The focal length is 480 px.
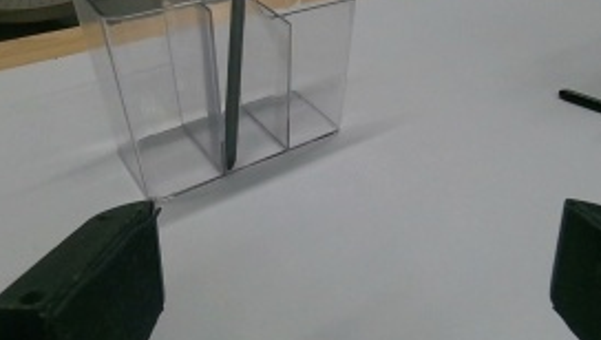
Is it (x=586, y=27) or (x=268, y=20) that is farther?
(x=586, y=27)

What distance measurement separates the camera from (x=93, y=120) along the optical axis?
308 mm

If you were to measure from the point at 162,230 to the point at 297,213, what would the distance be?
0.07 m

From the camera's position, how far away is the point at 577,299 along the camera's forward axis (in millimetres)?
86

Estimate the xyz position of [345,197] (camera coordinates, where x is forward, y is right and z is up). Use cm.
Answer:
(26.1, 2.5, -1.5)

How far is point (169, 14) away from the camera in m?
0.20

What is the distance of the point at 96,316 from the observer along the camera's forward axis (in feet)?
0.23

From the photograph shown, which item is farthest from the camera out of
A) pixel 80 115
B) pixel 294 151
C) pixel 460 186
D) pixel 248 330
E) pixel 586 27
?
pixel 586 27

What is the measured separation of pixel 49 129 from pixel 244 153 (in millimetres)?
129

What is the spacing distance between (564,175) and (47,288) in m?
0.29

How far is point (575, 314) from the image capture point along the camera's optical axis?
86 mm

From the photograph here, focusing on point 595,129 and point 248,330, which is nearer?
point 248,330

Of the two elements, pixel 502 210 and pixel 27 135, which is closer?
pixel 502 210

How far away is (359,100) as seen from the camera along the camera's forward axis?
0.34 metres

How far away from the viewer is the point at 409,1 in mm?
476

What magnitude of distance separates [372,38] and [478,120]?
0.13 metres

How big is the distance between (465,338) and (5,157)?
264 mm

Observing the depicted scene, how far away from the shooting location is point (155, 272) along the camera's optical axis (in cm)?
9.0

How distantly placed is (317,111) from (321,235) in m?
0.08

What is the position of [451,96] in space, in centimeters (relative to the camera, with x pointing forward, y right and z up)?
(34.5, 10.8, 5.3)

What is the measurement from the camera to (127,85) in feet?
0.68

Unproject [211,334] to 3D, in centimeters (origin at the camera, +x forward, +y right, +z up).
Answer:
(19.5, -3.7, -6.8)

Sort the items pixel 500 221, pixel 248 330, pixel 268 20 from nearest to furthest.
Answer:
1. pixel 248 330
2. pixel 268 20
3. pixel 500 221
